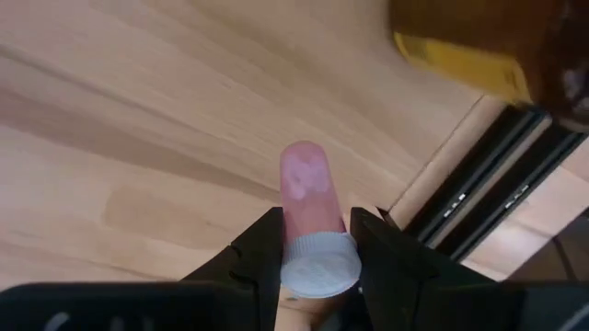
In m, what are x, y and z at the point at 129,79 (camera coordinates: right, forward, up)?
(-0.090, 0.165, 0.050)

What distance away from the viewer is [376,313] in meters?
0.083

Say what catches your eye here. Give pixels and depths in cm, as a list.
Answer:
- white cap (321, 267): 8.8 cm

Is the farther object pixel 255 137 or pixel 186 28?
pixel 255 137

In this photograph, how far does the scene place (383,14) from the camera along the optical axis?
0.545ft

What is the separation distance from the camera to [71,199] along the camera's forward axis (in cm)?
24.2

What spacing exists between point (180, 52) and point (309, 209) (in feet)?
0.389

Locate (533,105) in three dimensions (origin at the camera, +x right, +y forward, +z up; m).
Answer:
(0.084, 0.102, 0.022)

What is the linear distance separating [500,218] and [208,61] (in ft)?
1.005

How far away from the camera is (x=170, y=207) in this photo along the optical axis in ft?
0.849

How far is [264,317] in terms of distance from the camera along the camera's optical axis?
2.76 inches

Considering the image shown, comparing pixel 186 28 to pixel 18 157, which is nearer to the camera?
pixel 186 28

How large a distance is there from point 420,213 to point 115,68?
11.29 inches

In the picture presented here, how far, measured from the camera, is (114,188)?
0.242 m

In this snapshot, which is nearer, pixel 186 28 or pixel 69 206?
pixel 186 28

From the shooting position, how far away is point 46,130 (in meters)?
0.213

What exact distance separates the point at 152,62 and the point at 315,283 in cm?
14.4

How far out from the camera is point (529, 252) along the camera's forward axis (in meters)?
0.355
